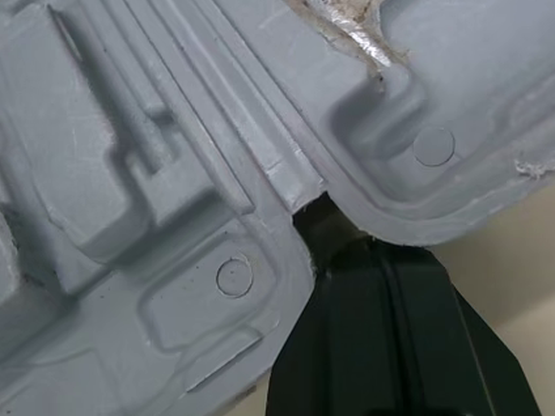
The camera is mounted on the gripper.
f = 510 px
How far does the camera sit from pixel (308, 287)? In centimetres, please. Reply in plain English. Pixel (308, 287) is at a depth of 8.3cm.
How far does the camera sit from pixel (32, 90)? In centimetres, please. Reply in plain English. Pixel (32, 90) is at a depth of 11.8cm.
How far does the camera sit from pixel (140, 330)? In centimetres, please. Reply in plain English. Pixel (140, 330) is at a depth of 10.4cm.
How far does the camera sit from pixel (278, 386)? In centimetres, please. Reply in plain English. Pixel (278, 386) is at a depth of 6.6cm.
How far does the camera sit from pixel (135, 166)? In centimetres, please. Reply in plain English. Pixel (135, 166) is at a depth of 10.8cm.
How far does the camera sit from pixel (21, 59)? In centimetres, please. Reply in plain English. Pixel (21, 59) is at a depth of 12.2cm.
